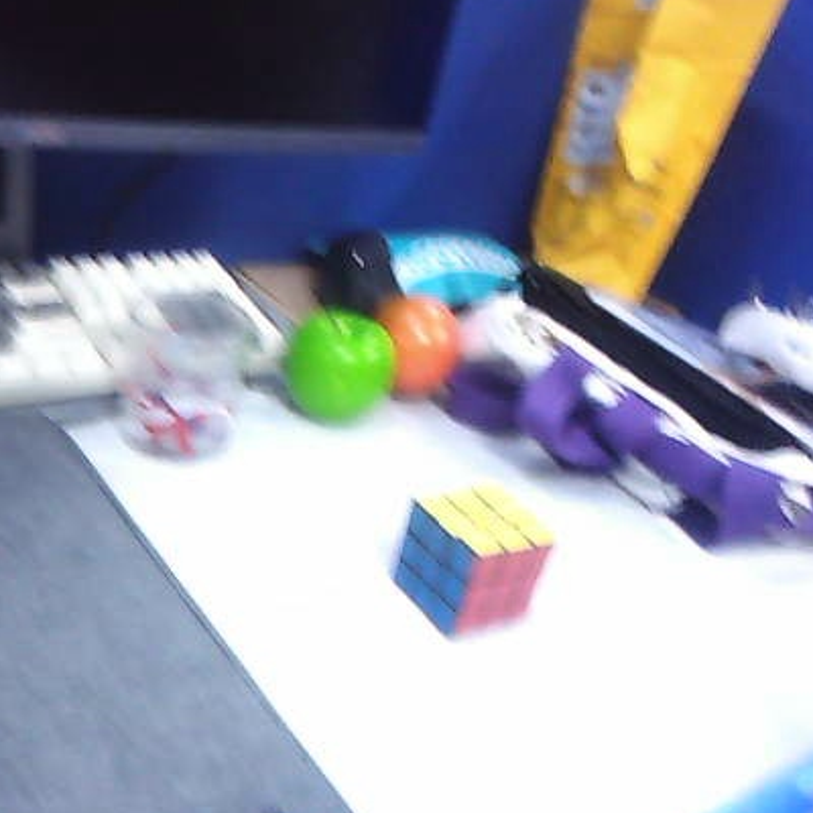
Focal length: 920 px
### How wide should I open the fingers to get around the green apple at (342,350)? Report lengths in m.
Roughly 0.078 metres

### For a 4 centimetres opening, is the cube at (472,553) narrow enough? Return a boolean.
False

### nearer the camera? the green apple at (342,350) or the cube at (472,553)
The cube

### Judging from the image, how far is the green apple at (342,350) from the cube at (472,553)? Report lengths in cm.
Roughly 22.6 centimetres

